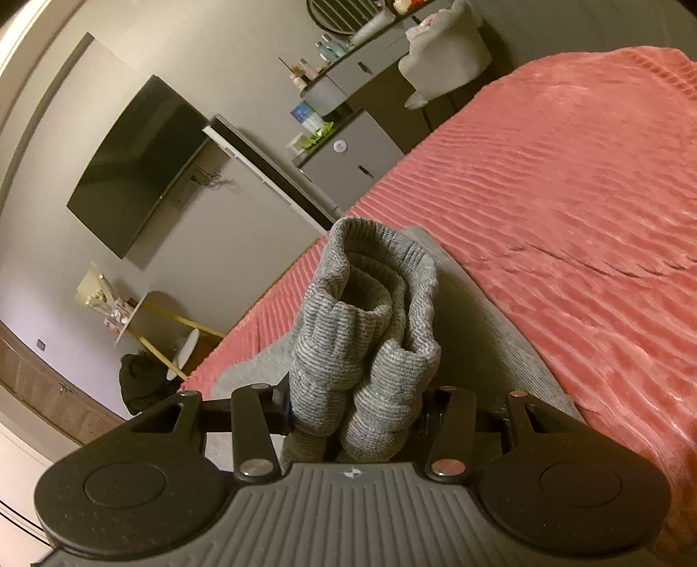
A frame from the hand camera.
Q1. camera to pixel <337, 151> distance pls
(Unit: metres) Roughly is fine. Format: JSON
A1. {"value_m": 1.4}

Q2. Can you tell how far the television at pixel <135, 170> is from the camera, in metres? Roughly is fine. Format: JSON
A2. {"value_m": 1.5}

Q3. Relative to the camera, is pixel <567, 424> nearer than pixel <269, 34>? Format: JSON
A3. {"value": true}

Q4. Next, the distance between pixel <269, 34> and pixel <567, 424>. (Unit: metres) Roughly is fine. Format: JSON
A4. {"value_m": 2.1}

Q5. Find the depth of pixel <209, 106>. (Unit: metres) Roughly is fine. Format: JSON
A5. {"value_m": 1.5}

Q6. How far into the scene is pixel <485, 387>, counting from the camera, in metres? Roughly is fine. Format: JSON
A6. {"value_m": 0.2}

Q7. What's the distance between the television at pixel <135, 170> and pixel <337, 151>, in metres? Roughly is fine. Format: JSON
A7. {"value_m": 1.3}

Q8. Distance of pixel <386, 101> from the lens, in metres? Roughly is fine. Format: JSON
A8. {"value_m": 1.4}

